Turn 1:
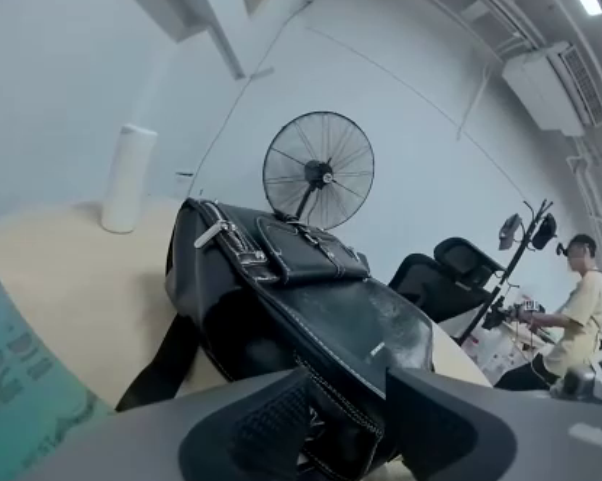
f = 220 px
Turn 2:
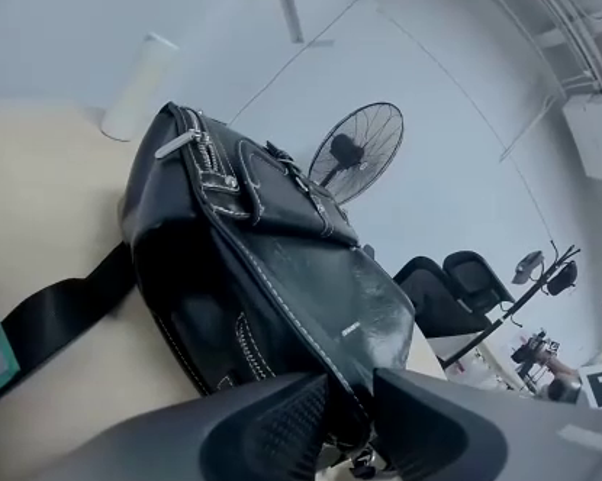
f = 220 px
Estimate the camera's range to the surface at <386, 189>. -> about 1.551 m
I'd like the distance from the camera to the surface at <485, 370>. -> about 1.738 m
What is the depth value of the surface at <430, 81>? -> about 1.302 m
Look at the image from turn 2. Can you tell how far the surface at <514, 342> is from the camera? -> about 1.867 m
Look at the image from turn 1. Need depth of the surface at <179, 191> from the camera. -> about 1.465 m
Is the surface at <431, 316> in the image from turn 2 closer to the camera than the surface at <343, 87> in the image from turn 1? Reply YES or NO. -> YES
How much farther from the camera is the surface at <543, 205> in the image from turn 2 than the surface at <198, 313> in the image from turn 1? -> 1.215 m
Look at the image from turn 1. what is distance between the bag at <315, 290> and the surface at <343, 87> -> about 1.809 m
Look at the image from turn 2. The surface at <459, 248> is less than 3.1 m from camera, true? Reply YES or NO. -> YES
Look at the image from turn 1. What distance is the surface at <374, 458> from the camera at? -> about 0.110 m
